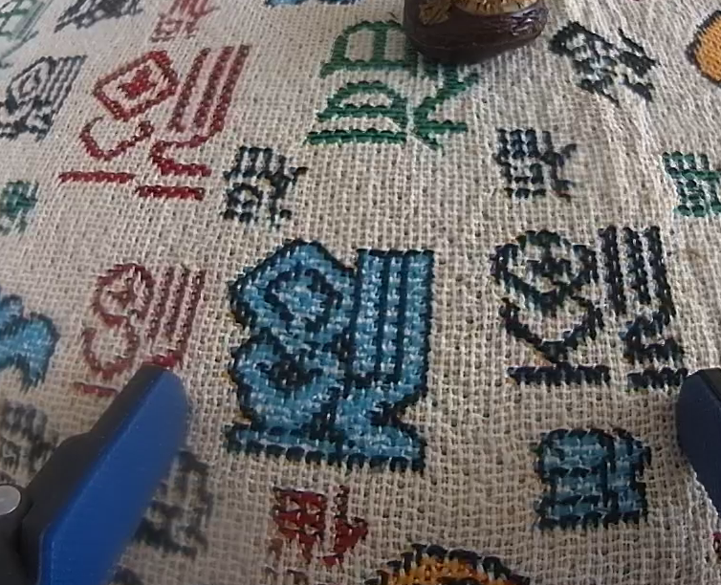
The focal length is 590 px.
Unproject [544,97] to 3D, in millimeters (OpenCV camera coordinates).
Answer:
(49, -52, 147)

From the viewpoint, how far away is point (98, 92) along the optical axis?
0.550 ft

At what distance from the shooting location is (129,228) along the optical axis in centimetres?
14.0

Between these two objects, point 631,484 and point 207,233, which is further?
point 207,233

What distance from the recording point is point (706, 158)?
0.436ft

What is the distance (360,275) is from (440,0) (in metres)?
0.078

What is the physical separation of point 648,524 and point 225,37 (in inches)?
6.93

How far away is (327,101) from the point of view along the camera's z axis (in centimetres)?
15.5

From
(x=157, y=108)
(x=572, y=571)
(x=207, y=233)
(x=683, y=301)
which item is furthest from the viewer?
(x=157, y=108)

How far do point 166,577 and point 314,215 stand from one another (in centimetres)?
8.6

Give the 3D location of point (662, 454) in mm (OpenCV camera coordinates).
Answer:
(57, 33, 101)

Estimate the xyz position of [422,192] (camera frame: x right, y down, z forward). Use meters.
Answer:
(0.014, -0.023, 0.136)

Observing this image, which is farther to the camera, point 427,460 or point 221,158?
point 221,158

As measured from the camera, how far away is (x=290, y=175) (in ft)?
0.470

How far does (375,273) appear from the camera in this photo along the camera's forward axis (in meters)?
0.128

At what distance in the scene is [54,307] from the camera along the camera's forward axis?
13.1 centimetres

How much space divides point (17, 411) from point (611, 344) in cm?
13.1

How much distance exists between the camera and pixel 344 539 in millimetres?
102

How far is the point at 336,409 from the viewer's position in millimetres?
114

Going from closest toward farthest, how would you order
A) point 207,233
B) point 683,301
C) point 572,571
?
point 572,571, point 683,301, point 207,233

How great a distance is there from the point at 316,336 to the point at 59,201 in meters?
0.084

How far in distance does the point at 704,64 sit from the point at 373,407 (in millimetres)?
142

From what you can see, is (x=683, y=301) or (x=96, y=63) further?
(x=96, y=63)
